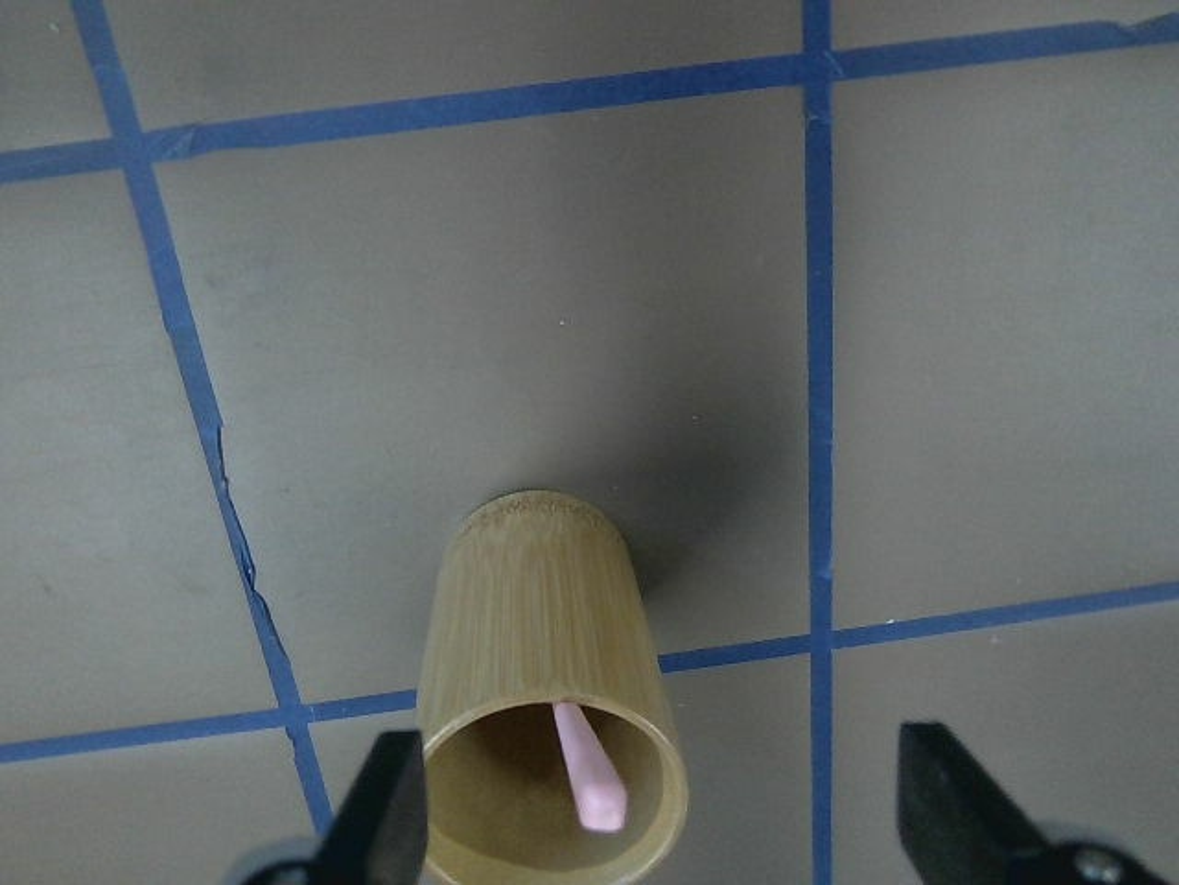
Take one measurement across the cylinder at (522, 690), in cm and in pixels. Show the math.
Actual size ~ 7.4 cm
Edge pixels: (419, 697), (660, 682)
Size in pixels = sqrt((660 - 419)**2 + (697 - 682)**2) = 241 px
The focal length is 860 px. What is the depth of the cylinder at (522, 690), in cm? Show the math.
Depth = focal length * actual size / size in pixels = 860 * 7.4 / 241 = 26.4 cm
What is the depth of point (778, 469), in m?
0.35
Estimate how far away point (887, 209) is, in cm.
31.7
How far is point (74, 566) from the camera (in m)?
0.35
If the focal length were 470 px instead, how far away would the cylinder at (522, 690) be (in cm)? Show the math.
Depth = focal length * actual size / size in pixels = 470 * 7.4 / 241 = 14.4 cm
